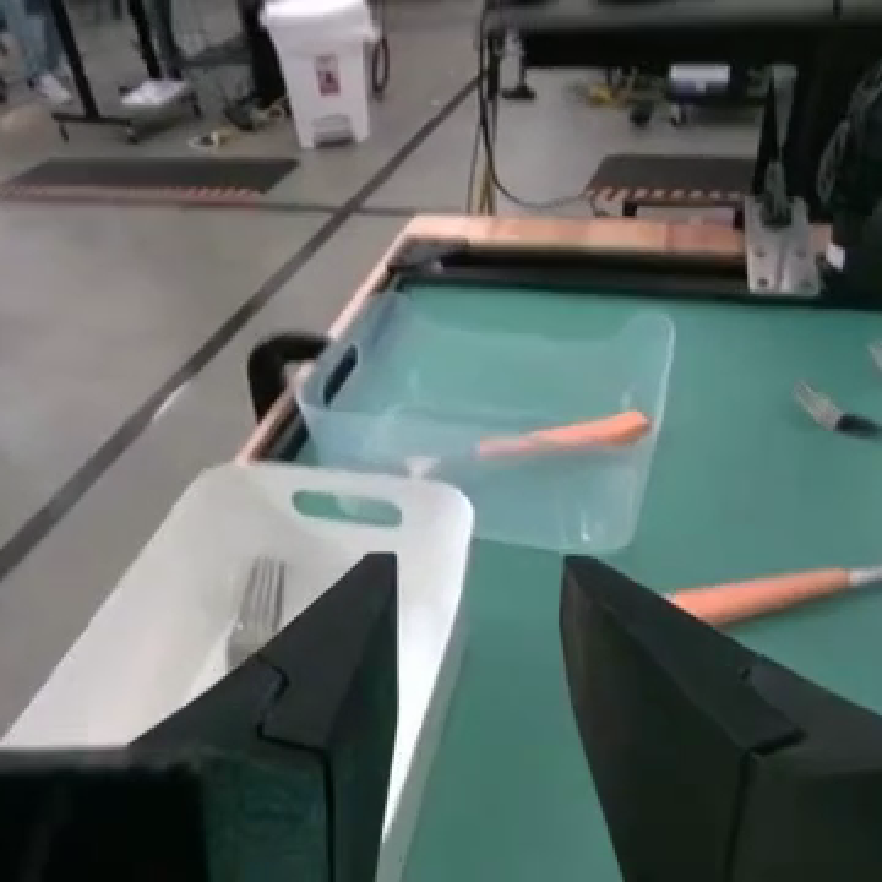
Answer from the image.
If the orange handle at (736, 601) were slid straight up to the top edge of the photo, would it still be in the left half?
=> no
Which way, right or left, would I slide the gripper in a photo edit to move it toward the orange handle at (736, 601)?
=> right
